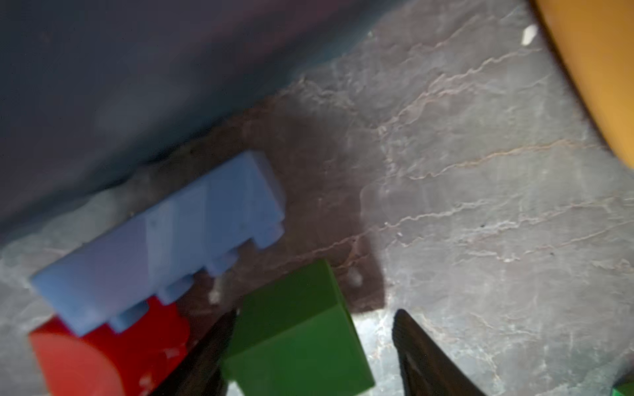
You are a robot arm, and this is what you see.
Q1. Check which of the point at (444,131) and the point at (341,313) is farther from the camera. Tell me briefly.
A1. The point at (444,131) is deeper.

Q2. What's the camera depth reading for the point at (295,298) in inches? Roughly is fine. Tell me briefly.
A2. It's about 3 in away.

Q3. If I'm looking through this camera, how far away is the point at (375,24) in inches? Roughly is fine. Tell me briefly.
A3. It's roughly 3 in from the lens.

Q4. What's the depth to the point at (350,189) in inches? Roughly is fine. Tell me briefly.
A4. 4 in.

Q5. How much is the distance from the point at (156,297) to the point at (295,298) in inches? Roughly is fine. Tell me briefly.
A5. It comes to 2 in.

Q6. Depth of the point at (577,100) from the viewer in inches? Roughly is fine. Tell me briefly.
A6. Close to 4 in.

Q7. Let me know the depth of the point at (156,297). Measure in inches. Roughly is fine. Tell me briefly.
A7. The depth is 3 in.

